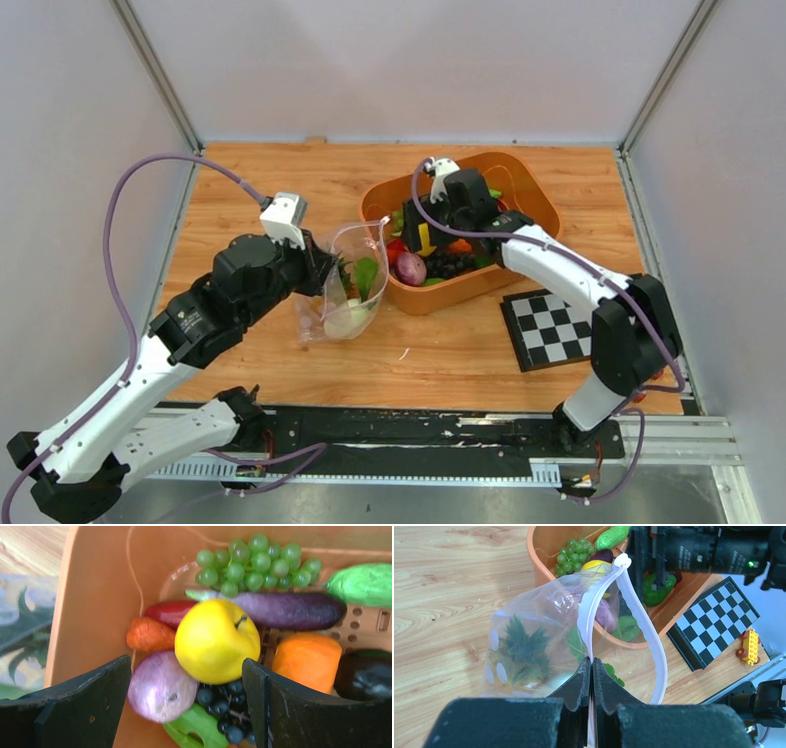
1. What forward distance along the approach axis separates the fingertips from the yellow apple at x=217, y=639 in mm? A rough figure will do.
15 mm forward.
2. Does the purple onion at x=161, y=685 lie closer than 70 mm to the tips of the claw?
yep
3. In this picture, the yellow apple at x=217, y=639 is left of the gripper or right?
Right for the yellow apple at x=217, y=639.
